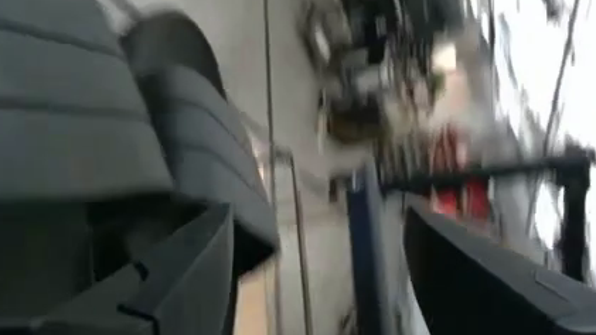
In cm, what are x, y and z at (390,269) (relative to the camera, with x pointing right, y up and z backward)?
(16.1, -17.9, -82.6)

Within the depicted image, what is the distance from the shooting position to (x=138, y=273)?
0.070m

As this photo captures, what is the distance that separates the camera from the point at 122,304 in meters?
0.060

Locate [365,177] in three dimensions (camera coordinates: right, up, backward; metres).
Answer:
(0.131, -0.018, -0.901)

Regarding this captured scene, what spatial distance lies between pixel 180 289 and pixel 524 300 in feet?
0.156

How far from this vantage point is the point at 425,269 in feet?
0.305

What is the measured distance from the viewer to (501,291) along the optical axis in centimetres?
6.9

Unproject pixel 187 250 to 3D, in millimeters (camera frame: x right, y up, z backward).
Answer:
(-19, -14, -78)

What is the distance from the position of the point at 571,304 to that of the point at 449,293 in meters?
0.023

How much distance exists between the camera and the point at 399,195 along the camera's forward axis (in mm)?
941

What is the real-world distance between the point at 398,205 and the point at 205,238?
2.904 ft

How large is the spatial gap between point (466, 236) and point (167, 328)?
2.22 inches

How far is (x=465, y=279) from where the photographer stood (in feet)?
0.258

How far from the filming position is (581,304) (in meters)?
0.064

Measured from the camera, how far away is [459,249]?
8.2cm

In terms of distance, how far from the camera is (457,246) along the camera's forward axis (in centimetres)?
8.2
